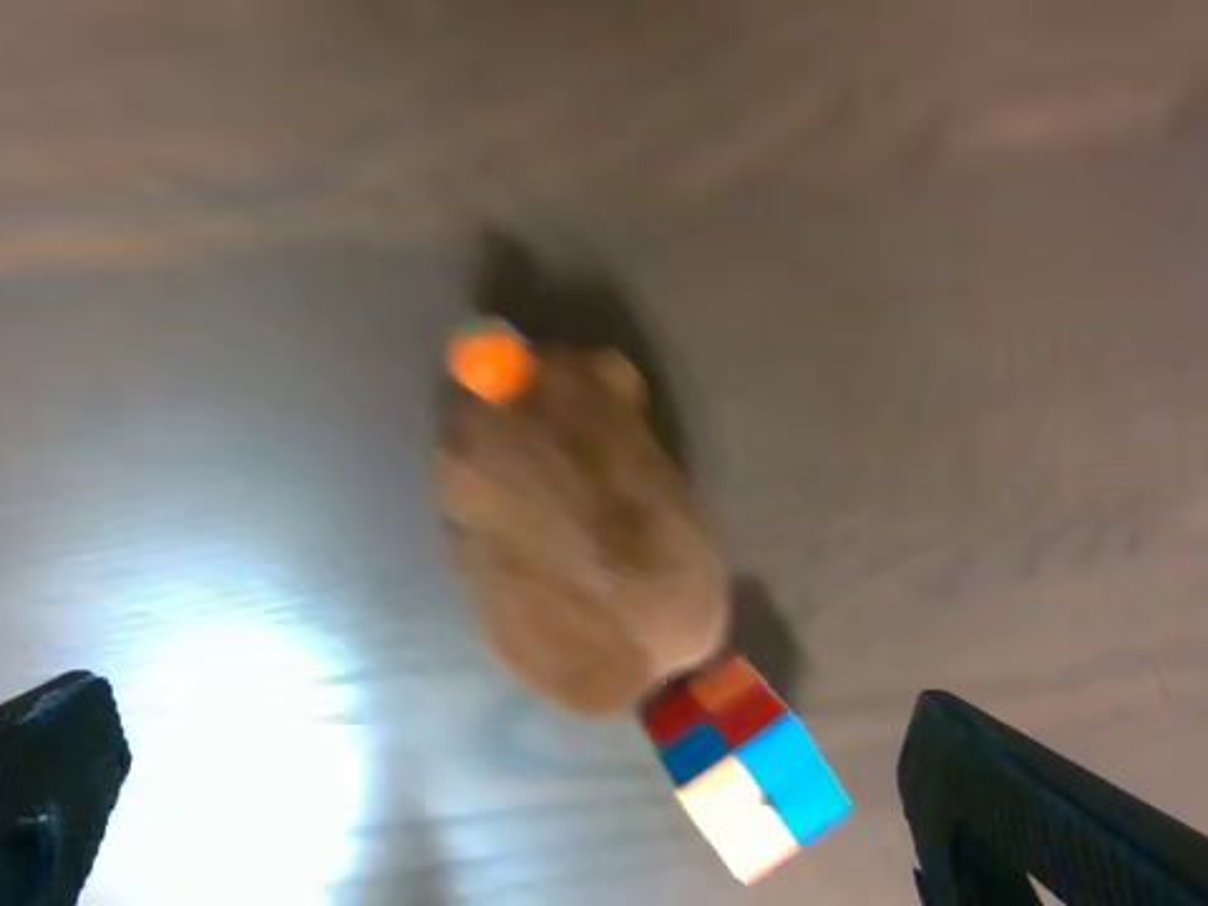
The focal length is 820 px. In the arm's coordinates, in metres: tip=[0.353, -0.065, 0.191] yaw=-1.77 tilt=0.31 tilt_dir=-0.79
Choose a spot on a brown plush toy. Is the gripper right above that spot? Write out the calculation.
Brown plush toy: pixel (570, 532)
Going straight down, the gripper lands at: (401, 450)
Offset right in the picture: about 0.043 m
Offset up in the picture: about -0.011 m
Picture right, in the arm's axes = (cos(yaw), sin(yaw)) = (cos(-1.77), sin(-1.77)) = (-0.198, -0.980)
Picture up, in the arm's axes = (-sin(yaw), cos(yaw)) = (0.980, -0.198)
Move = offset right * picture right + offset up * picture up = 0.043 * (-0.198, -0.980) + (-0.011) * (0.980, -0.198) = (-0.019, -0.040) m
Target = tip + move = (0.353, -0.065) + (-0.019, -0.040) = (0.334, -0.105) m
Distance to move = sqrt((-0.019)^2 + (-0.040)^2) = 0.044 m
Lined up (within 0.02 m)? 0.044 >= 0.02, so no
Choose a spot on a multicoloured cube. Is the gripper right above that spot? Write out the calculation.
Multicoloured cube: pixel (746, 758)
Going straight down, the gripper lands at: (401, 450)
Offset right in the picture: about 0.115 m
Offset up in the picture: about -0.102 m
Picture right, in the arm's axes = (cos(yaw), sin(yaw)) = (cos(-1.77), sin(-1.77)) = (-0.198, -0.980)
Picture up, in the arm's axes = (-sin(yaw), cos(yaw)) = (0.980, -0.198)
Move = offset right * picture right + offset up * picture up = 0.115 * (-0.198, -0.980) + (-0.102) * (0.980, -0.198) = (-0.123, -0.093) m
Target = tip + move = (0.353, -0.065) + (-0.123, -0.093) = (0.230, -0.158) m
Distance to move = sqrt((-0.123)^2 + (-0.093)^2) = 0.154 m
Lined up (within 0.02 m)? 0.154 >= 0.02, so no
